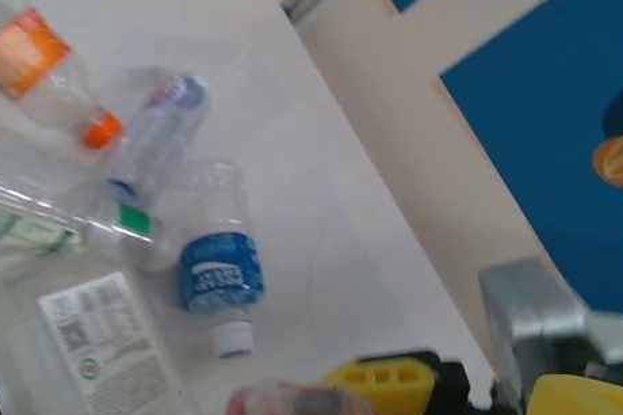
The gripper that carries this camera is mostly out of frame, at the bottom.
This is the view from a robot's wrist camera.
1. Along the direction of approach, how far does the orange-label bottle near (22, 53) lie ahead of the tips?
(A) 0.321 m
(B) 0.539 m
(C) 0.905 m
A
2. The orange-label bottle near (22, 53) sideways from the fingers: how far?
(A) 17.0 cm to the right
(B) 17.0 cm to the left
B
